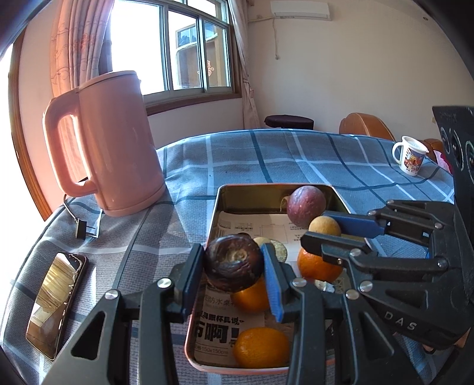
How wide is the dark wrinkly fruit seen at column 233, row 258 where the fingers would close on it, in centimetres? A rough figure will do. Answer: Around 4 centimetres, I'd say.
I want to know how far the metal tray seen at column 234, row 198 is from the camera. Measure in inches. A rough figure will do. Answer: The metal tray seen at column 234, row 198 sits about 9 inches away.
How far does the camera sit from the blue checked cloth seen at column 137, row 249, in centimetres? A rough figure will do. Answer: Close to 19 centimetres.
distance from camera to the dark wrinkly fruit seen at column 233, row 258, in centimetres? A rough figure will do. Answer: Estimated at 11 centimetres.
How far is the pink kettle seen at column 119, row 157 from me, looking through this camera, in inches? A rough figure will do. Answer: 9 inches.
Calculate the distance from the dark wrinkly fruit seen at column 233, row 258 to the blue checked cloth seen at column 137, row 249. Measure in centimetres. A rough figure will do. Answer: About 14 centimetres.
